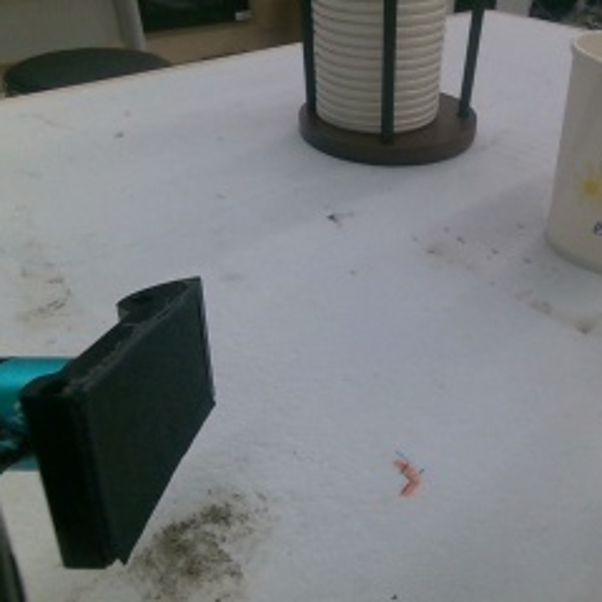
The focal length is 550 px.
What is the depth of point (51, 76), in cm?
106.2
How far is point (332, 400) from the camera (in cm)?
16.6
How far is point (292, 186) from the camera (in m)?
0.273
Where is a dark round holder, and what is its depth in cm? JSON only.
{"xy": [432, 144], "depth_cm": 29.9}
